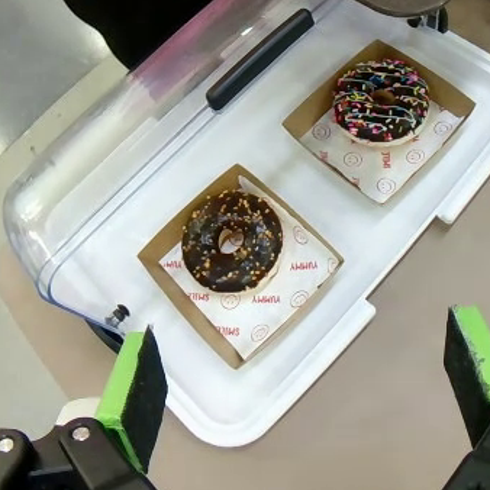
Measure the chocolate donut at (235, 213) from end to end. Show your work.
Actual span ≈ 9.3 cm
Edges: (231, 190), (231, 292)
Span in pixels = 292 - 190 = 102 px
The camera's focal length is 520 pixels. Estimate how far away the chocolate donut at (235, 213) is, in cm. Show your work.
Depth = focal length · actual span / span in pixels = 520 · 9.3 / 102 = 47.4 cm
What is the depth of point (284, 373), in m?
0.42
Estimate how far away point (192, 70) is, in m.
0.54
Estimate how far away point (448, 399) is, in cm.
40.0
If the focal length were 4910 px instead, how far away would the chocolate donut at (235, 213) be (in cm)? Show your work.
Depth = focal length · actual span / span in pixels = 4910 · 9.3 / 102 = 447.7 cm
